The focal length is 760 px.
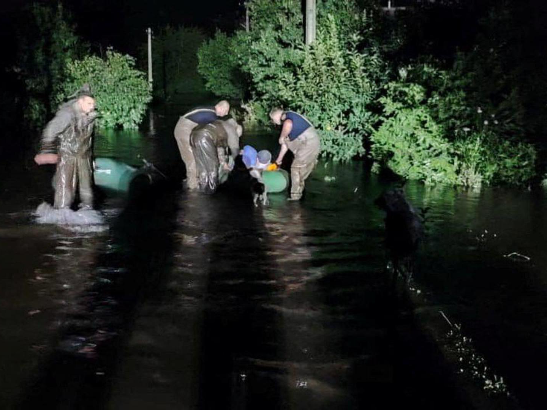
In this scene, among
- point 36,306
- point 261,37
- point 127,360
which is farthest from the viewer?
point 261,37

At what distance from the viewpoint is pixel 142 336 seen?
6.05 m

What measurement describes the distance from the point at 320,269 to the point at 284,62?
1272 centimetres

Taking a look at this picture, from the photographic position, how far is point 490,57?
13391mm

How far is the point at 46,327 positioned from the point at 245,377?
6.23ft

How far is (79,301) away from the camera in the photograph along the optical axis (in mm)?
6898

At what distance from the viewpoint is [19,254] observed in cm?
847

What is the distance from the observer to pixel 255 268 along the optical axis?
8156 millimetres

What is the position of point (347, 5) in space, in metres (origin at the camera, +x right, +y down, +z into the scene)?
(1.87, -5.06, 19.36)

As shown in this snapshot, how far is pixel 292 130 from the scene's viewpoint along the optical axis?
475 inches

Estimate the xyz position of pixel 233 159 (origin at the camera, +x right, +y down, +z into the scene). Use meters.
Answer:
(-0.70, -0.81, 13.39)

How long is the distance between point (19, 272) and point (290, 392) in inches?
153

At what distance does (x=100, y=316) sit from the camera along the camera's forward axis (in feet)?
21.4

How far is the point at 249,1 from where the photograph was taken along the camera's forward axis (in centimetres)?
2507

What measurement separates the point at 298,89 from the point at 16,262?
10.3m

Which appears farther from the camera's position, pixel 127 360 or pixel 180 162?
pixel 180 162

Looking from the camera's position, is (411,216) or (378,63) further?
(378,63)

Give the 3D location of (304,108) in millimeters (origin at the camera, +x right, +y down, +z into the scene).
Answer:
(693, -2203, 17363)

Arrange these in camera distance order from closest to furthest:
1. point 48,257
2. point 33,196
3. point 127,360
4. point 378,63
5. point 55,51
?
point 127,360, point 48,257, point 33,196, point 378,63, point 55,51

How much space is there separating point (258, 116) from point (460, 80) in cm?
1456

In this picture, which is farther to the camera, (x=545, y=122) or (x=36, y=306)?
(x=545, y=122)

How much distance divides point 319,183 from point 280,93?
13.1ft

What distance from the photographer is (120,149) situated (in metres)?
20.6
